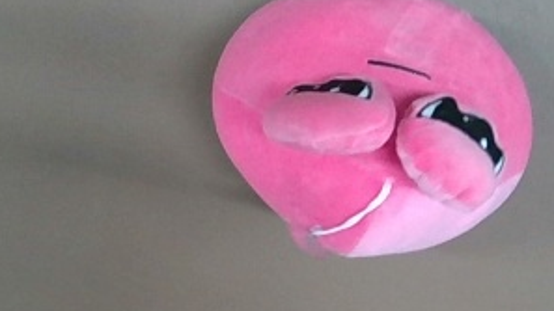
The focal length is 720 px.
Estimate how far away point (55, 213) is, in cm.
53.7
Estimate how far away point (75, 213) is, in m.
0.54
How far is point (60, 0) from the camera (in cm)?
49.3
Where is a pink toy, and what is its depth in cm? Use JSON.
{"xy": [373, 116], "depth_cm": 31.9}
